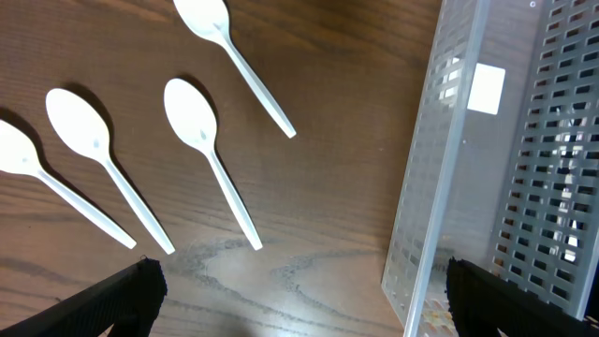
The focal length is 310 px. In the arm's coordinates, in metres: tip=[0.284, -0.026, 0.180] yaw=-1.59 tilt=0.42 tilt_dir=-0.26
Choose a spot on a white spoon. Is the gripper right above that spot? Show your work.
White spoon: pixel (212, 15)
Where the gripper would land: (278, 195)
Gap right in the image ≈ -0.058 m
Gap up in the image ≈ 0.158 m
Image right, in the arm's axes = (cos(yaw), sin(yaw)) = (cos(-1.59), sin(-1.59)) = (-0.019, -1.000)
Image up, in the arm's axes = (-sin(yaw), cos(yaw)) = (1.000, -0.019)
Move = gap right × image right + gap up × image up = -0.058 × (-0.019, -1.000) + 0.158 × (1.000, -0.019) = (0.159, 0.055) m
New position = tip + move = (0.284, -0.026) + (0.159, 0.055) = (0.443, 0.029) m
Distance to move = √(0.159² + 0.055²) = 0.168 m
Lined up (within 0.02 m)? 0.168 ≥ 0.02, so no
